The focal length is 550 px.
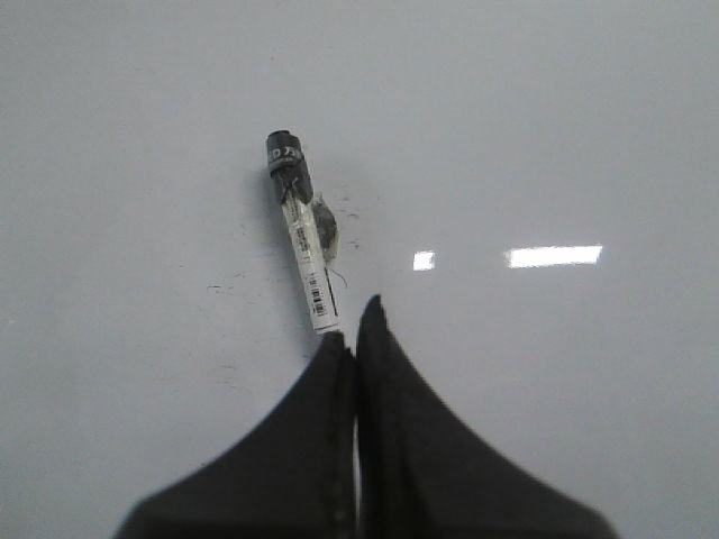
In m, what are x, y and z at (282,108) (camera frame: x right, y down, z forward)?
(-0.048, -0.083, 0.337)

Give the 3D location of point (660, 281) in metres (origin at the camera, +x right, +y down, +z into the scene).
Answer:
(0.173, 0.021, 0.321)

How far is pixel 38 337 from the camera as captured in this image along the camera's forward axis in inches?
12.66

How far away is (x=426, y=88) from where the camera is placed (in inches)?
13.22

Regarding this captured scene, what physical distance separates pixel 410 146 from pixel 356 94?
0.046m

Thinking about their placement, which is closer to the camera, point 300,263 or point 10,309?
point 300,263

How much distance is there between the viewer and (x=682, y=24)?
0.335 meters

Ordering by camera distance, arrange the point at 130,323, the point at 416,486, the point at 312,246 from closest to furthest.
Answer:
the point at 416,486 < the point at 312,246 < the point at 130,323

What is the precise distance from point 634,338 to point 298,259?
0.196m

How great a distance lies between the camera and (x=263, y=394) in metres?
0.316

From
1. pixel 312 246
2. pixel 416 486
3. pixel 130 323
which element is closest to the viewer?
pixel 416 486

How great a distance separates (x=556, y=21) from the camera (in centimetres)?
33.8

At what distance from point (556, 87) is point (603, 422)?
0.197 m

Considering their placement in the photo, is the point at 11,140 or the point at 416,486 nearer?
the point at 416,486

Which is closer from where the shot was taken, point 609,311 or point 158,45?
point 609,311

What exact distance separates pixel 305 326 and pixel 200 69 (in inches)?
6.70

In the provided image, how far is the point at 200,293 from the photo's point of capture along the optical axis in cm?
32.4

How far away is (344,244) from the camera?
1.072 feet

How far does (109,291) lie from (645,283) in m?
0.312

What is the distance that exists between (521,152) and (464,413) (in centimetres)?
15.6

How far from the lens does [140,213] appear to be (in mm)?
331

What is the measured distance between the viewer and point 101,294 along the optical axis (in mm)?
325

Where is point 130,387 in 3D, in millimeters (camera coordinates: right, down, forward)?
(-131, 82, 317)
